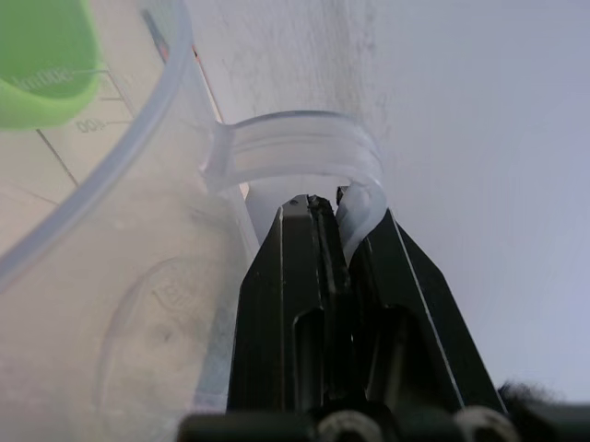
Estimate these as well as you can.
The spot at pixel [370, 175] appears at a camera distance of 2.7 inches.
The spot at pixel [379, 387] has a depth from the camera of 2.6 inches.
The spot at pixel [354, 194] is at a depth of 2.8 inches.
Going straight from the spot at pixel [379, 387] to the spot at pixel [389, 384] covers 0.1 inches.
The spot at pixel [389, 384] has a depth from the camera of 2.5 inches.
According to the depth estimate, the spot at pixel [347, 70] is 22.6 inches from the camera.
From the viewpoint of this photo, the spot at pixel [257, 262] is 2.6 inches away.
